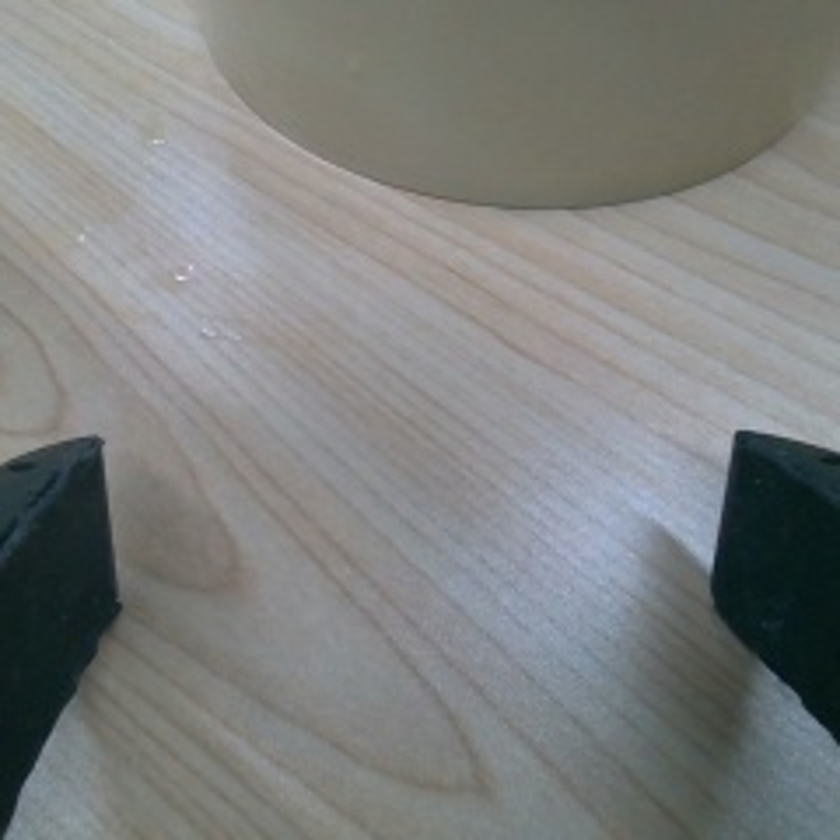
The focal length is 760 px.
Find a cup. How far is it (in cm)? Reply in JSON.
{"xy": [516, 103], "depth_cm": 11.4}
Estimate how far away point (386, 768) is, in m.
0.090
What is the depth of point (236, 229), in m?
0.132
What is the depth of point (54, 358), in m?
0.119
